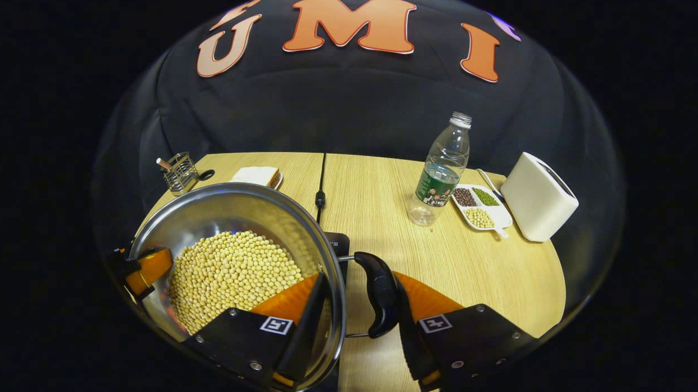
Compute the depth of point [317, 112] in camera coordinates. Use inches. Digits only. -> 17.3
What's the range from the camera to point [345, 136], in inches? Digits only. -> 19.1
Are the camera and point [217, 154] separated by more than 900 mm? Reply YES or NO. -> NO
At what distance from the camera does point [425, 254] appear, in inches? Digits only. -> 9.6
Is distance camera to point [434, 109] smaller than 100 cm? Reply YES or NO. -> YES
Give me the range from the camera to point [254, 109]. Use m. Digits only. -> 0.431
